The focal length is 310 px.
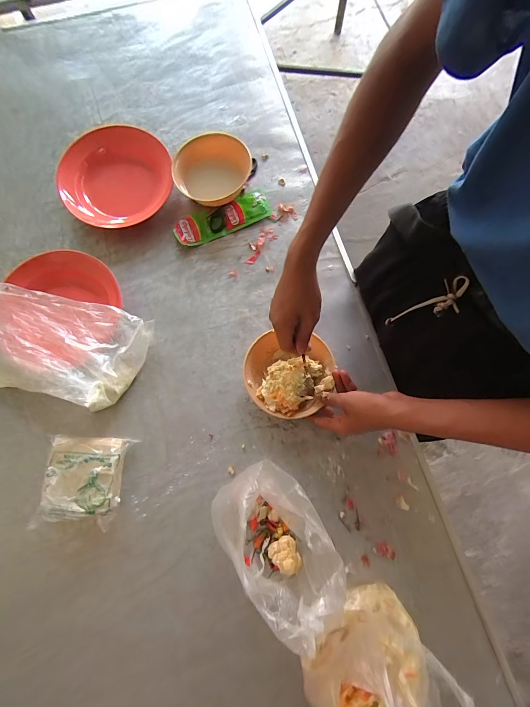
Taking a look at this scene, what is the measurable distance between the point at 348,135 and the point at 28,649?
0.803 m

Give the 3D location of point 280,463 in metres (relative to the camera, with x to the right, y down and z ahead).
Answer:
(0.026, 0.179, 0.508)

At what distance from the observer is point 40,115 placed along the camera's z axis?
60.3cm

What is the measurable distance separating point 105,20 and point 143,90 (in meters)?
0.157

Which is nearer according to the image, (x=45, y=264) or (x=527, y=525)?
(x=45, y=264)

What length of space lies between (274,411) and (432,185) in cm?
159.2

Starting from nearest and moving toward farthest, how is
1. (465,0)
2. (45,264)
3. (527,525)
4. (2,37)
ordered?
(465,0), (45,264), (2,37), (527,525)

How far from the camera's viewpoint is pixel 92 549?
0.477 metres

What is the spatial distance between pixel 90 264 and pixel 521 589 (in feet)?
5.649

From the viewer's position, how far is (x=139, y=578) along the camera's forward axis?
0.469 m

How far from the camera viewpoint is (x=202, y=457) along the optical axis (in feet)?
1.664

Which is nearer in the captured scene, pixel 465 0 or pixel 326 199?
pixel 465 0

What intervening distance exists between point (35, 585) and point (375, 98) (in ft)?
2.557

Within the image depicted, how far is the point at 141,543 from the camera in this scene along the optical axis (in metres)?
0.480

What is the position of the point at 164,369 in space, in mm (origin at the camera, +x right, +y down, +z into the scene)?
(-175, 28, 543)

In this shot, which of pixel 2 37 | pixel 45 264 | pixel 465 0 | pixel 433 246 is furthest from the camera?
pixel 2 37

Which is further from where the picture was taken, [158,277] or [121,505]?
[158,277]

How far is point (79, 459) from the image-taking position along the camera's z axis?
468 mm

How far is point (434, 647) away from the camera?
1.422 feet

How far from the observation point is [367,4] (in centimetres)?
169.3

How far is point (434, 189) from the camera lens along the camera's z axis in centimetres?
153.2

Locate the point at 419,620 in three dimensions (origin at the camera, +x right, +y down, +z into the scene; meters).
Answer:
(0.221, 0.381, 0.444)

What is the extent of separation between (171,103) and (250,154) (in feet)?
0.691
